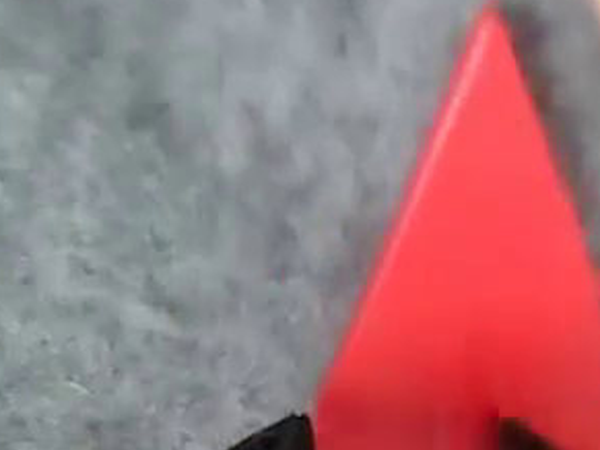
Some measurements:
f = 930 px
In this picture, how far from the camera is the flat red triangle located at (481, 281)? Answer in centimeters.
about 11.9 centimeters

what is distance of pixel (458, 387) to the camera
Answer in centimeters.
about 12.1 centimeters

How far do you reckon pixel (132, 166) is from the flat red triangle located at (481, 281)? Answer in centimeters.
about 4.7 centimeters

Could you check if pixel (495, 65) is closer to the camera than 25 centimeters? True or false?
true

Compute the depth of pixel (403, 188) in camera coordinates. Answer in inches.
about 4.7 inches

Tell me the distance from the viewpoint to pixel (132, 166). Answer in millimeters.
about 122 millimeters

